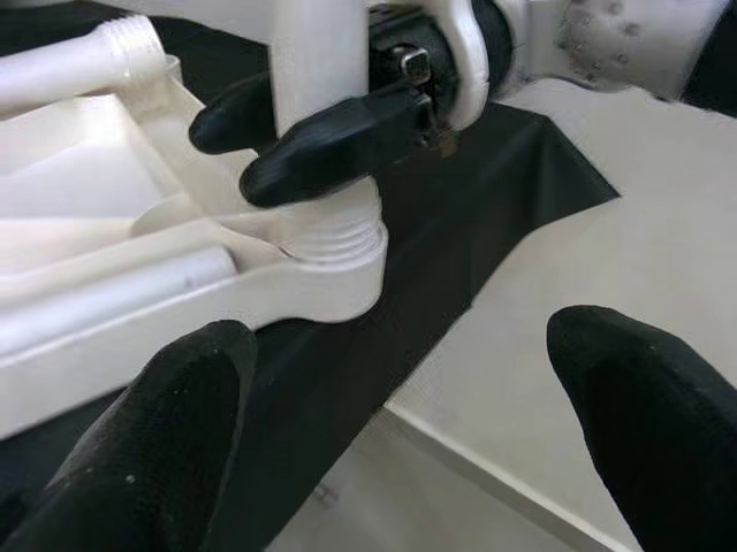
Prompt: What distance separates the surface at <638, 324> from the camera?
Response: Maybe 0.083 m.

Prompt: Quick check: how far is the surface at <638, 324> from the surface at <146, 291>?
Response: Around 0.173 m, point to point.

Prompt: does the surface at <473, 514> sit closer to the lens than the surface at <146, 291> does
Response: nope

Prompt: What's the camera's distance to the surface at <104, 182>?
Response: The depth is 0.311 m.

